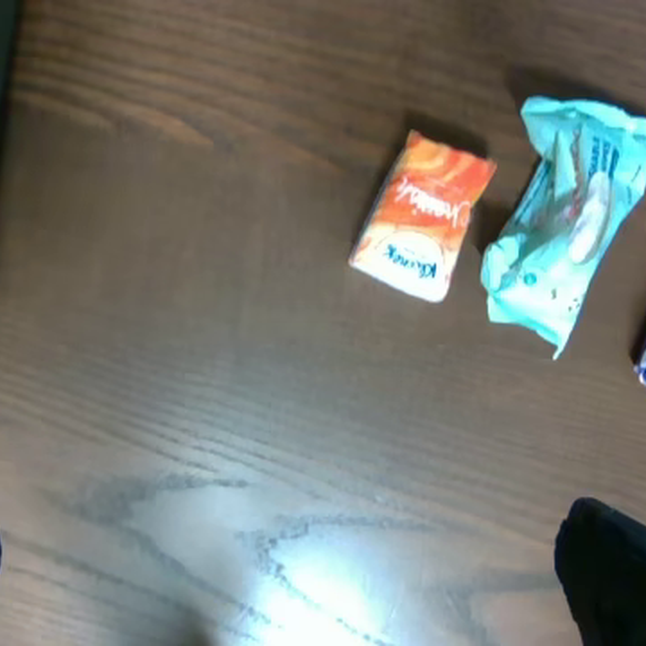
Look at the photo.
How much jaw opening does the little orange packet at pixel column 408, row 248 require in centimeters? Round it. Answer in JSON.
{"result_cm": 4}
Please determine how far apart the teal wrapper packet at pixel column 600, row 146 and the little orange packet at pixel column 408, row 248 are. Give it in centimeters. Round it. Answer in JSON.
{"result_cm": 10}
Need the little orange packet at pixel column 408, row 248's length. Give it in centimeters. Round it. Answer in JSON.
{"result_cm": 7}
